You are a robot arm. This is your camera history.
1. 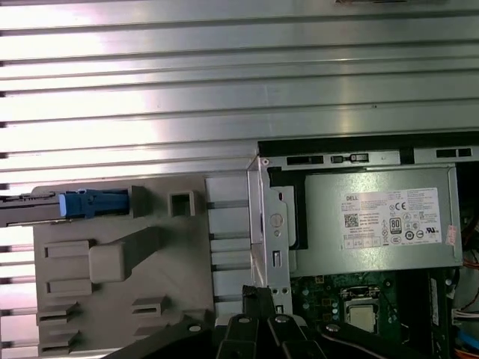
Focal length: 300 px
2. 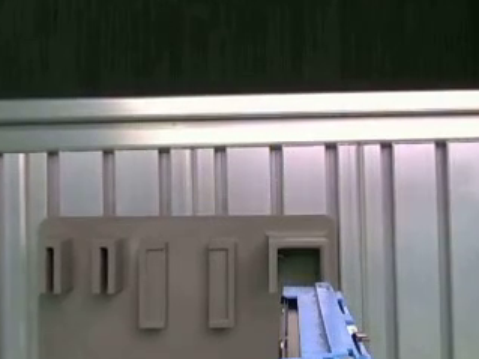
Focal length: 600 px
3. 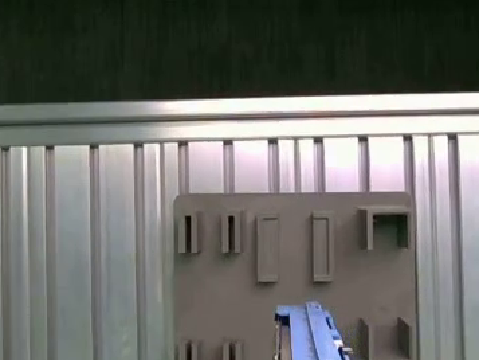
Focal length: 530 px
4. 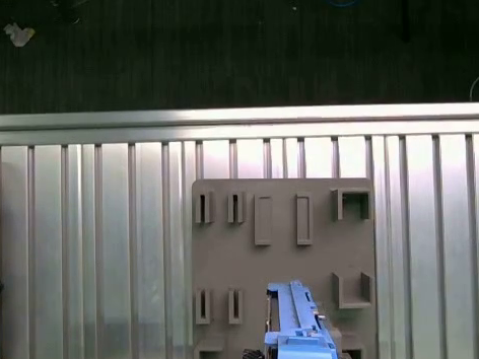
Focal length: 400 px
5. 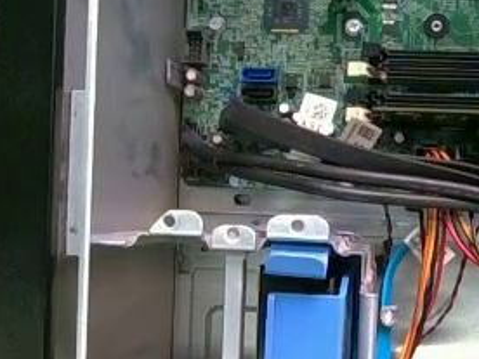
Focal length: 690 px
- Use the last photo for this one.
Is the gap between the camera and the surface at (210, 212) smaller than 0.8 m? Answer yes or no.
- Yes
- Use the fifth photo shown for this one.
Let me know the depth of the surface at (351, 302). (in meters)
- The depth is 0.195 m.
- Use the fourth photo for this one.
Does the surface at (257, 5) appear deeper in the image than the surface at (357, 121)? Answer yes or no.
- Yes
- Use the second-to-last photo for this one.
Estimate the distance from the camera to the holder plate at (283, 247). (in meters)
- 0.449 m, roughly.
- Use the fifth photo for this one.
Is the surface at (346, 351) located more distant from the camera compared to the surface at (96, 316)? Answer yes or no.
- No
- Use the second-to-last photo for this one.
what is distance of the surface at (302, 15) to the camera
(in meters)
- Roughly 1.314 m from the viewpoint.
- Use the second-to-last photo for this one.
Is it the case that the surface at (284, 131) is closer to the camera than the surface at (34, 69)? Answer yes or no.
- Yes
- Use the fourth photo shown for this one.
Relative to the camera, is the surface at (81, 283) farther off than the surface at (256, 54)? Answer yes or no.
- No
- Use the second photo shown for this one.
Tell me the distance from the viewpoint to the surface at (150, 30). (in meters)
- Maybe 1.273 m.
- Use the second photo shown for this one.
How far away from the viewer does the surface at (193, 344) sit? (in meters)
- 0.419 m from the camera.
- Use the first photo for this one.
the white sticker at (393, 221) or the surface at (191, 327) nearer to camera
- That would be the surface at (191, 327).
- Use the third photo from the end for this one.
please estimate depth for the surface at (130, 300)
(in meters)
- It's about 0.470 m away.
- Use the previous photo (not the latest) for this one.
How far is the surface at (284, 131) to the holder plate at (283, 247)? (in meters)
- Somewhere around 0.134 m.
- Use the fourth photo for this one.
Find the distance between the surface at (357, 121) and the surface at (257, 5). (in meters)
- About 0.998 m, straight-line.
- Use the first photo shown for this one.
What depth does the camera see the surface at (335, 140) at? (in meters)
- Approximately 0.214 m.
